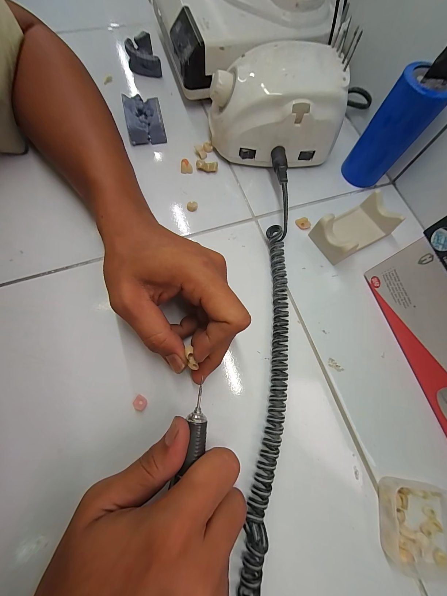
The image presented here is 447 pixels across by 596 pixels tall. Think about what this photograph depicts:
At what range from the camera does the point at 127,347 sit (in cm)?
21.6

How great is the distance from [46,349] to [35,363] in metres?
0.014

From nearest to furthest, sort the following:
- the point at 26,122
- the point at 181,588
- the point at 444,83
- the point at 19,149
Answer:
1. the point at 181,588
2. the point at 444,83
3. the point at 26,122
4. the point at 19,149

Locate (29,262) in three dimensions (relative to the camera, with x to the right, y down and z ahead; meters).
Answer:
(-0.197, -0.036, 0.230)

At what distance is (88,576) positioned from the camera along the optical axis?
0.108 metres

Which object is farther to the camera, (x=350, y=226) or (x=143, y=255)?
(x=350, y=226)

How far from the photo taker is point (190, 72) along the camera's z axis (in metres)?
0.265

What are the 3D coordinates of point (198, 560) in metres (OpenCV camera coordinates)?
(-0.013, 0.136, 0.117)

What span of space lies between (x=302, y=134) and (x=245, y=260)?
0.492 feet

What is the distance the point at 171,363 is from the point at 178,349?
0.014 metres

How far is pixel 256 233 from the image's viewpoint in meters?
0.261

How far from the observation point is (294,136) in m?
0.248

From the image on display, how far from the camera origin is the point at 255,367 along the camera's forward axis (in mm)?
216

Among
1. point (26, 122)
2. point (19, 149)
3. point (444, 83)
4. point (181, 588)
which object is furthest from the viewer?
point (19, 149)

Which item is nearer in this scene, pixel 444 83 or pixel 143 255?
pixel 143 255

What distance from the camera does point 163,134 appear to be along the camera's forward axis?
0.903 ft

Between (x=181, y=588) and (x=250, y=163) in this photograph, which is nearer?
(x=181, y=588)

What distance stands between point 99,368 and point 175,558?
146mm

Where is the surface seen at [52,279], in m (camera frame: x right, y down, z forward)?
(-0.171, -0.019, 0.226)

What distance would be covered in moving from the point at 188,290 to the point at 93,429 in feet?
0.479

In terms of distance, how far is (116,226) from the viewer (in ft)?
0.583

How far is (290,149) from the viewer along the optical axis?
10.20 inches
